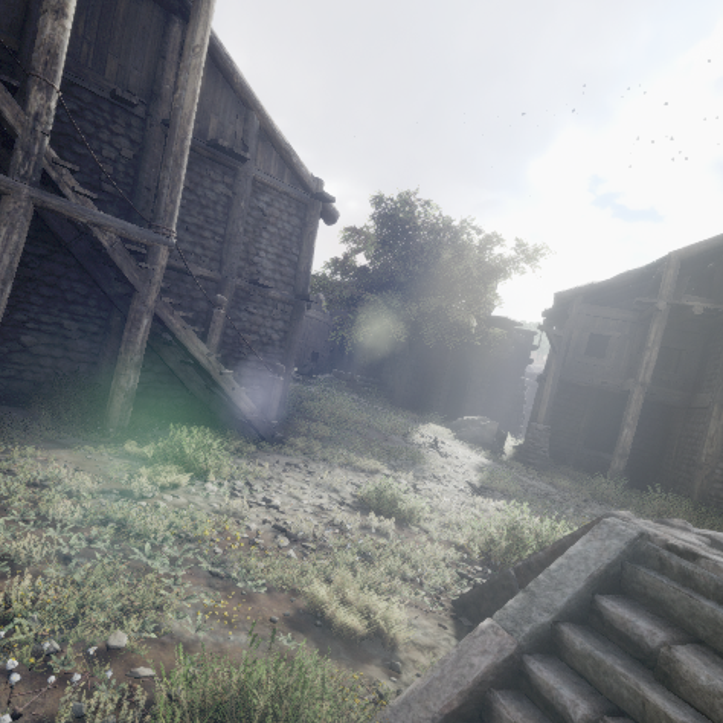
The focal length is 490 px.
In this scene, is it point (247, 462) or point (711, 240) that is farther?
point (711, 240)

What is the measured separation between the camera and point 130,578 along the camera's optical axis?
161 inches

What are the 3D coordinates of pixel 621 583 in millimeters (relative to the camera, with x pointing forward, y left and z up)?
(3525, -1773, -1528)

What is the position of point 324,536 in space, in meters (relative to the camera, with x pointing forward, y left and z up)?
(6.40, 0.52, -2.28)

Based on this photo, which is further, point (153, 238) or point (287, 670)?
point (153, 238)

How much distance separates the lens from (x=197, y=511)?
19.6 ft

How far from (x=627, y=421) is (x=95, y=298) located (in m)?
16.7

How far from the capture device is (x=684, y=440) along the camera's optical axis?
729 inches

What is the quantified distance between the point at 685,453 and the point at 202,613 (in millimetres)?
19028

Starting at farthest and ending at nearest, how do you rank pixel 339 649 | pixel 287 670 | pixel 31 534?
pixel 31 534
pixel 339 649
pixel 287 670

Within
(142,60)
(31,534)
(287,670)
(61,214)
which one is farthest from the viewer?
(142,60)

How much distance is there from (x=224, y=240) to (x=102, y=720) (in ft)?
35.9

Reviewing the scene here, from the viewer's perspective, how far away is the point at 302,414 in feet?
49.1

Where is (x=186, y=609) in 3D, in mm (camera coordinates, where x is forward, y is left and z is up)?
(3972, 1464, -2055)

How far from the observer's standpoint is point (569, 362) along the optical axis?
2041 centimetres

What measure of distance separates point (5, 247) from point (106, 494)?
4.27 metres

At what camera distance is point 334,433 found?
13.8 meters

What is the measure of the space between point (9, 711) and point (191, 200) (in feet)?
35.5

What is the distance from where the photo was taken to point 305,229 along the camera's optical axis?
13816mm

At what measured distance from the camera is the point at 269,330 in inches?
528

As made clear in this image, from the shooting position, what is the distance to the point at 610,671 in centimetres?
294

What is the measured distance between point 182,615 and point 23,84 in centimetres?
1000

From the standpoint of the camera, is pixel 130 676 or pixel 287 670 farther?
pixel 287 670
